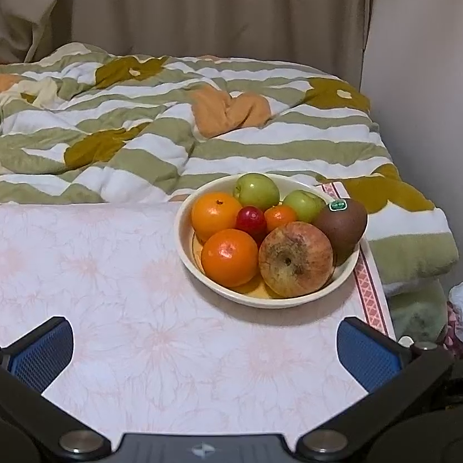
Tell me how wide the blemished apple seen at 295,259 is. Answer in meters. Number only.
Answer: 0.071
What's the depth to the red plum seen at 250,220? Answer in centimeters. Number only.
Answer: 42.3
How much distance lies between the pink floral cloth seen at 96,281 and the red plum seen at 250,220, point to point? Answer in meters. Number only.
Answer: 0.174
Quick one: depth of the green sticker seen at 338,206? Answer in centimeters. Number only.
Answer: 41.6
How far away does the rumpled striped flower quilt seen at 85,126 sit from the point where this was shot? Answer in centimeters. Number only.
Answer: 104.7
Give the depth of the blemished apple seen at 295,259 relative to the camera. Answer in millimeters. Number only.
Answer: 373
